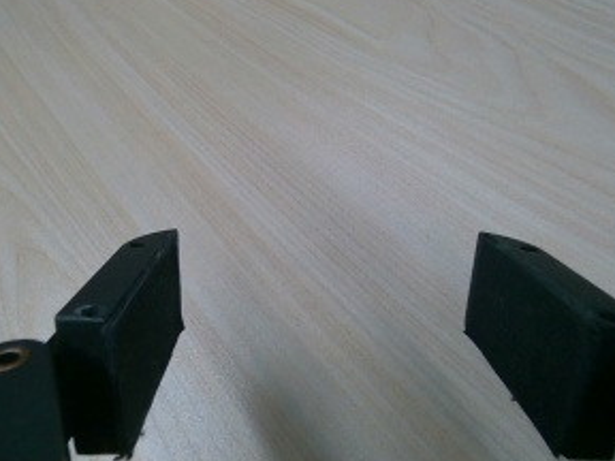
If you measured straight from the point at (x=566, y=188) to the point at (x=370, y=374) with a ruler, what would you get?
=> 8.1 cm
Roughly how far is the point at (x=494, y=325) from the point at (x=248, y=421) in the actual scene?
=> 6.4 cm
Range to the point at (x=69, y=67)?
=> 21.1 cm
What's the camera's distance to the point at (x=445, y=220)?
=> 14.1 cm
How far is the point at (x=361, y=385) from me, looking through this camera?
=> 11.8 cm
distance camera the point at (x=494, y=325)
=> 9.0 cm
